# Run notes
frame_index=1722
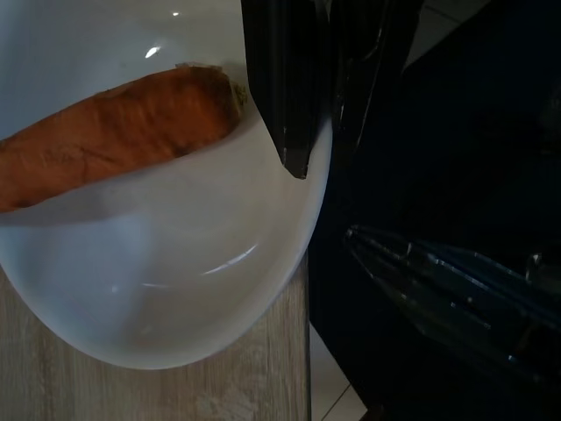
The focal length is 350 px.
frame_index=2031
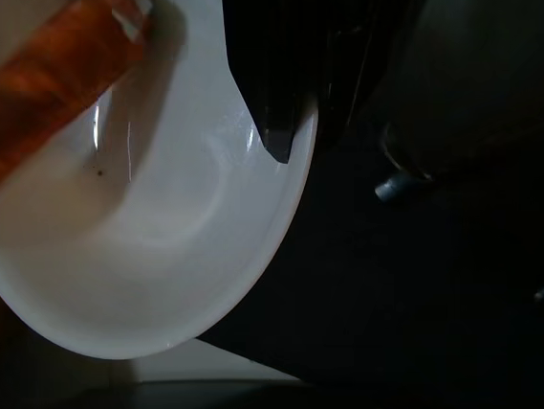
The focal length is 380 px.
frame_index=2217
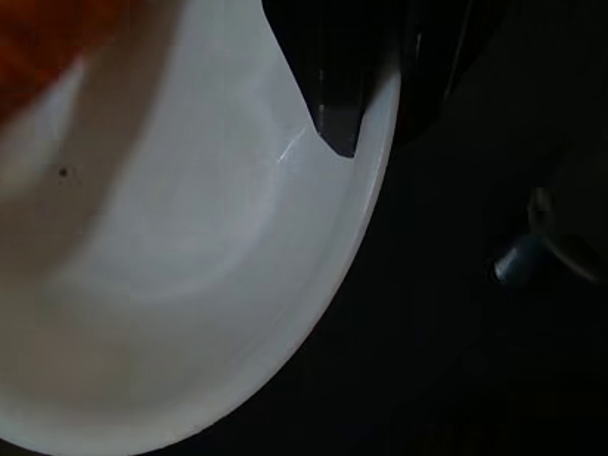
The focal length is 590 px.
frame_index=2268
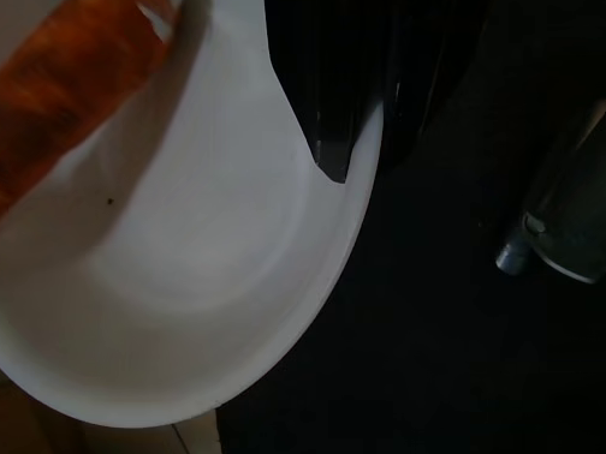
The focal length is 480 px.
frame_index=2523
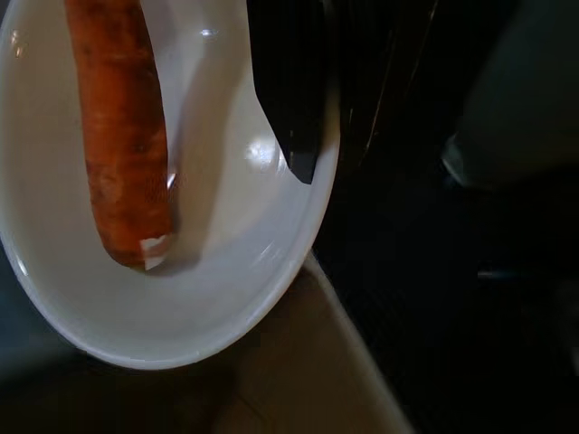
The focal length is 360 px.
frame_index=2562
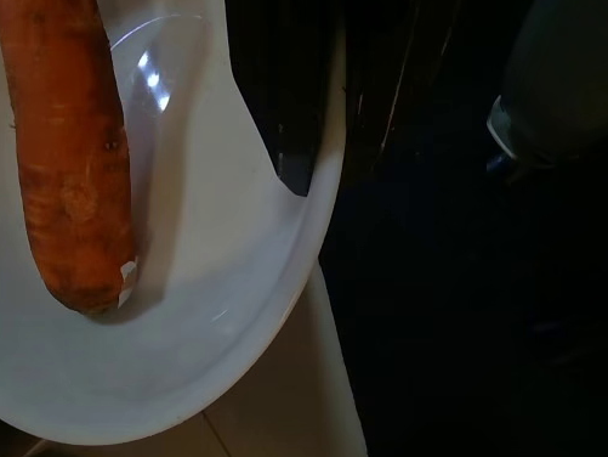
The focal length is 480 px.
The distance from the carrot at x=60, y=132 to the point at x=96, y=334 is 57mm.
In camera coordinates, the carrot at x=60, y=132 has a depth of 117mm.
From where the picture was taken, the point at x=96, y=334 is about 133mm away.
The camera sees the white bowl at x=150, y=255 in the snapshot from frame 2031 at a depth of 136mm.
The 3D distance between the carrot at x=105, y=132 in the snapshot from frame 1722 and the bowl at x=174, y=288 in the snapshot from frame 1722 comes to 65mm.
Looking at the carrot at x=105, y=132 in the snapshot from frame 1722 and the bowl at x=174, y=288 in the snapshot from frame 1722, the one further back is the bowl.
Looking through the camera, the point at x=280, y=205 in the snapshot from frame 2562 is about 117mm away.
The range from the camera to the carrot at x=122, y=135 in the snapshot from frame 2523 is 122mm.
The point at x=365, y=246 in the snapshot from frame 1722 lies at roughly 112mm from the camera.
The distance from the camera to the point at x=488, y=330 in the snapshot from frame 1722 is 86mm.
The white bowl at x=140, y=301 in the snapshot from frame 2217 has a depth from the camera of 140mm.
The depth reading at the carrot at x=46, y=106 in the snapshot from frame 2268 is 140mm.
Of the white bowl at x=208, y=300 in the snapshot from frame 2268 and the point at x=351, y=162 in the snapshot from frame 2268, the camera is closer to the point at x=351, y=162 in the snapshot from frame 2268.
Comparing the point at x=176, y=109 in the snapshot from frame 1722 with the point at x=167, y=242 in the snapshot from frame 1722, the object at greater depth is the point at x=167, y=242 in the snapshot from frame 1722.
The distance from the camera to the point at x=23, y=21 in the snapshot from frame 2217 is 135mm.
